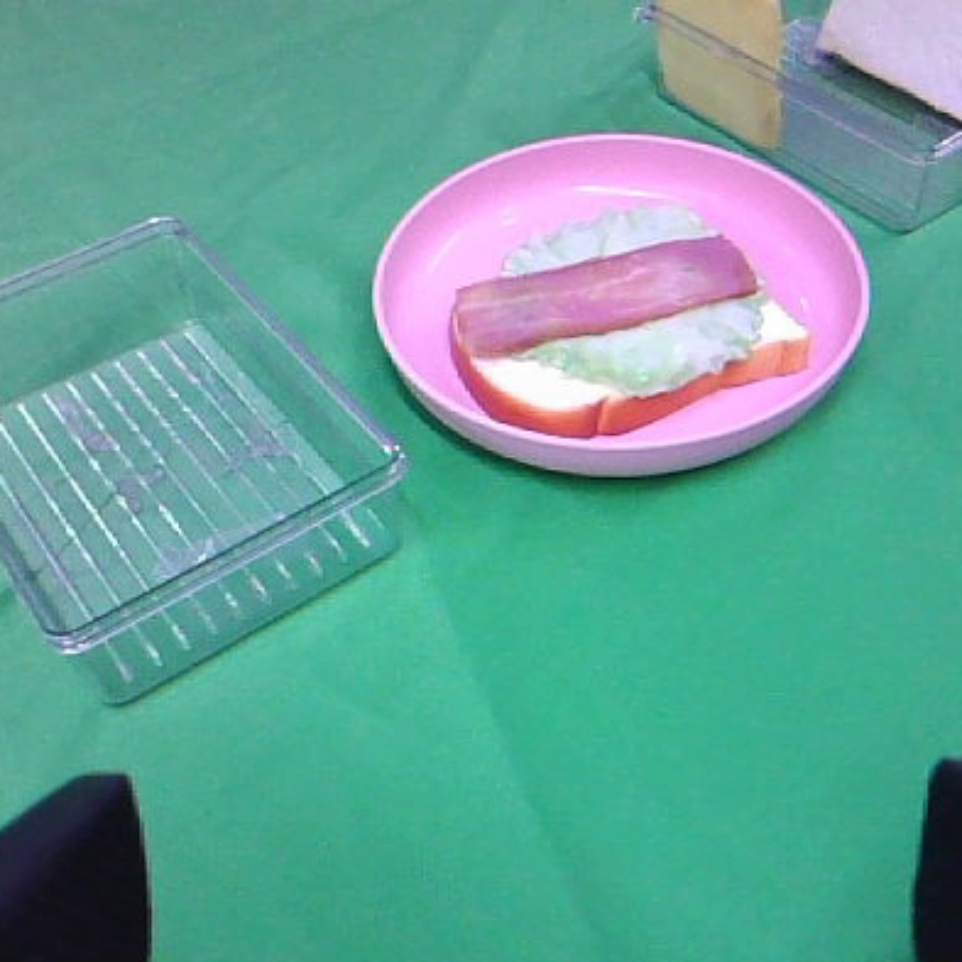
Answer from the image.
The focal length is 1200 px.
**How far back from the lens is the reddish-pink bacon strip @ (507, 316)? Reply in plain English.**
The photo places the reddish-pink bacon strip @ (507, 316) at a depth of 50.8 centimeters.

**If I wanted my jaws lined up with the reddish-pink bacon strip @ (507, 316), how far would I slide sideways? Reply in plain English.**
For the fingers to line up with the reddish-pink bacon strip @ (507, 316), the hand should shift 0.2 centimeters to the left.

